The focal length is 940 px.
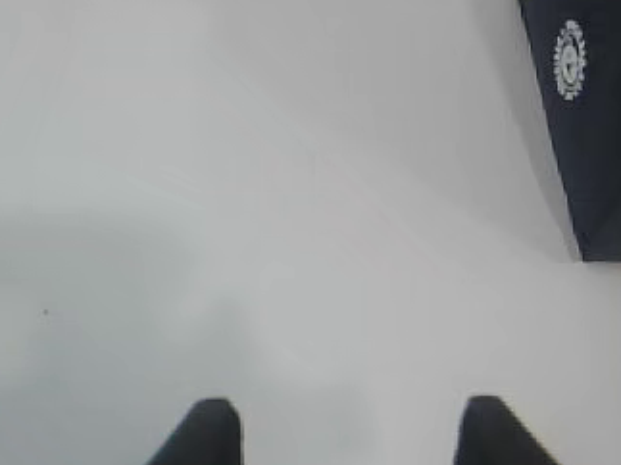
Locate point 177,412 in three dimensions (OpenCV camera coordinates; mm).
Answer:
(-54, 74, 391)

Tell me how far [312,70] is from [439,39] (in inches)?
2.86

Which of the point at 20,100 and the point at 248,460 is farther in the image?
the point at 20,100

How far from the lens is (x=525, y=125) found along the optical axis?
475 mm

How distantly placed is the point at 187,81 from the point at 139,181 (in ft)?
0.232

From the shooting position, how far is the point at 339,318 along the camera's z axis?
1.357 feet

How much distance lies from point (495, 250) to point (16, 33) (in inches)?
11.52

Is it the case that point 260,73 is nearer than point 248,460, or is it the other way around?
point 248,460

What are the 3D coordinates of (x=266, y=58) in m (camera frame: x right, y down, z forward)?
(-0.024, -0.094, 0.511)

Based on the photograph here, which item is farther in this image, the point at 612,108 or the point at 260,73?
the point at 260,73

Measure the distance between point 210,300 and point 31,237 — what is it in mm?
93

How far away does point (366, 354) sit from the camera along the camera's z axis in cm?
40.2

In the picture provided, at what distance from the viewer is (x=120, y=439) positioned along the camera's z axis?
1.260 feet

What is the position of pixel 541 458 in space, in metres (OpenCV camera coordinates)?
(0.024, 0.024, 0.099)

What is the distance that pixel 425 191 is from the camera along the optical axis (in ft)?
1.486

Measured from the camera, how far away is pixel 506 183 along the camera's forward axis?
0.454 metres

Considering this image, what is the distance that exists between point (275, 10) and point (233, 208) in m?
0.142

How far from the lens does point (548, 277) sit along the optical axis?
1.382ft

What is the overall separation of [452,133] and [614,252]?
105 millimetres

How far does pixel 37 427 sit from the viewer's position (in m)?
0.389

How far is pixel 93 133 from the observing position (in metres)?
0.484
